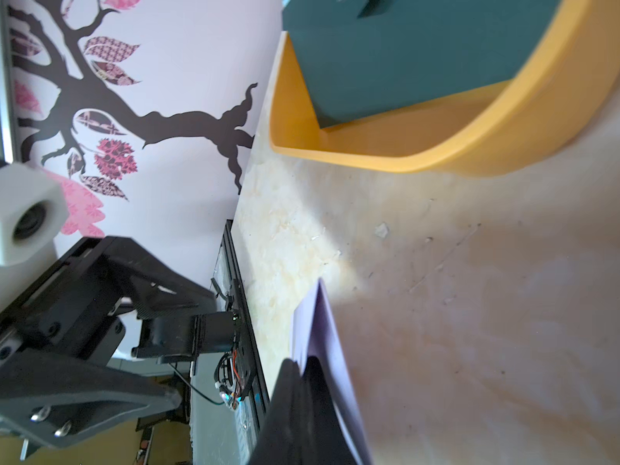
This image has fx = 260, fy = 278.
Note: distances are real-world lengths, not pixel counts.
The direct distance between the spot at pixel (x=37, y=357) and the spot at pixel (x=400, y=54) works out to 25.2 centimetres.
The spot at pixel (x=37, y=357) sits 12.5 centimetres from the camera.
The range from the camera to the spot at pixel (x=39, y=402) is 12.0 centimetres.
